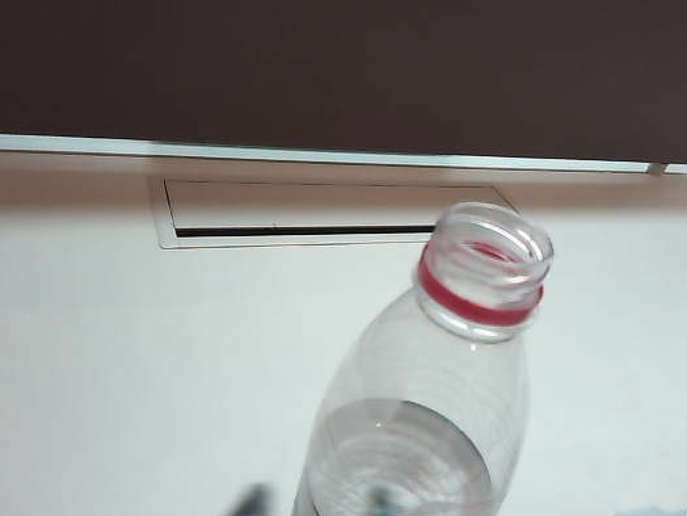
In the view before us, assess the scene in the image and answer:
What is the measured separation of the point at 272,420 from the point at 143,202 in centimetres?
26.3

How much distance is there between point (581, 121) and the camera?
722 mm

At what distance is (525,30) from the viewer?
2.028 feet

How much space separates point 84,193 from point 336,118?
254mm

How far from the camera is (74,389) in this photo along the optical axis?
14.26 inches

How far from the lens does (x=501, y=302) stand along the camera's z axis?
138 millimetres

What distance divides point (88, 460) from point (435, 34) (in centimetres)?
48.3

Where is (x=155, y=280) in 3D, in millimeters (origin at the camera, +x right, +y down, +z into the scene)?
(-141, 17, 457)

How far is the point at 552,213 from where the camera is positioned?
0.689 metres

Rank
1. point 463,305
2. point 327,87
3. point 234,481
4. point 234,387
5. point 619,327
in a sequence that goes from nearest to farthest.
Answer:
point 463,305
point 234,481
point 234,387
point 619,327
point 327,87

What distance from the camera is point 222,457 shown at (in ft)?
1.120

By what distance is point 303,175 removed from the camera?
25.27 inches

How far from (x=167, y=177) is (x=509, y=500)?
16.49 inches

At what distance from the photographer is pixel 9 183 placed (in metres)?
0.526

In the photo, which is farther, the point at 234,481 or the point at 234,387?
the point at 234,387

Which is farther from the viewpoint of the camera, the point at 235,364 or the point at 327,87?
the point at 327,87

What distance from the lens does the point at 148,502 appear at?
312 mm

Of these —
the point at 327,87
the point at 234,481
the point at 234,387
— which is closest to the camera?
the point at 234,481

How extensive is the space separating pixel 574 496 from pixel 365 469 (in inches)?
10.53

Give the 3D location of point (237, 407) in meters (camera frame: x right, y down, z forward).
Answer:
(-0.065, 0.093, 0.372)

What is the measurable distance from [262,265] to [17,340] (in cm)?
18.2

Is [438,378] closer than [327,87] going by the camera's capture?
Yes

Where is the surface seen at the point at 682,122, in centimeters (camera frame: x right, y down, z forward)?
(44.8, -17.9, 77.2)
